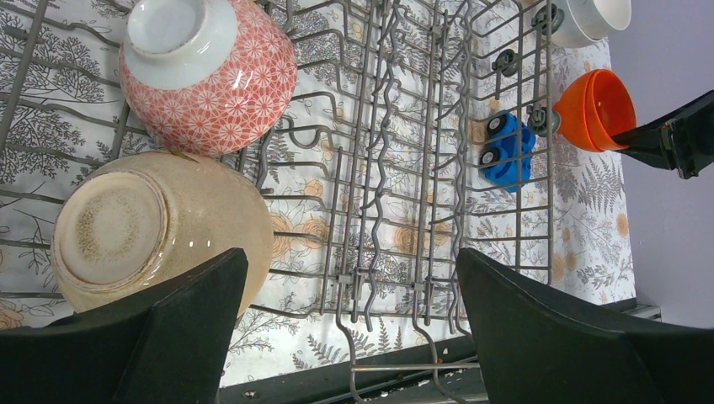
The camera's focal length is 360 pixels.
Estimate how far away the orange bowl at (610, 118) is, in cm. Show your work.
Real span ≈ 10.8 cm
Edge pixels: (608, 70), (612, 149)
Span in the image = √((612 - 608)² + (149 - 70)²) = 79 px
Depth = focal length · real span / span in the image = 360 · 10.8 / 79 = 49.2 cm
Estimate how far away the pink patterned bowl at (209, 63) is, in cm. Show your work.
Real span ≈ 10.4 cm
Edge pixels: (119, 77), (295, 77)
Span in the image = 295 - 119 = 176 px
Depth = focal length · real span / span in the image = 360 · 10.4 / 176 = 21.3 cm
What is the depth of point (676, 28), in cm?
62.7
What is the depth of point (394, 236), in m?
0.364
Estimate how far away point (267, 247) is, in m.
0.215
